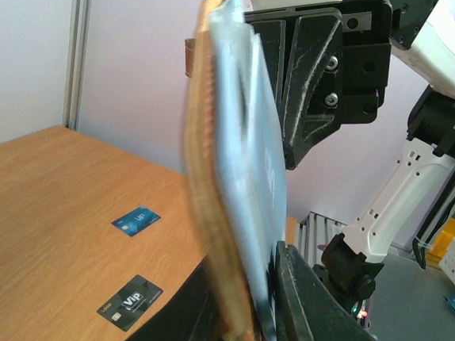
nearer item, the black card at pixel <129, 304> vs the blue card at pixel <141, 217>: black card
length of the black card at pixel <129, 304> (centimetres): 7.9
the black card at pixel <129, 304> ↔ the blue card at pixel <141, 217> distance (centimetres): 20.0
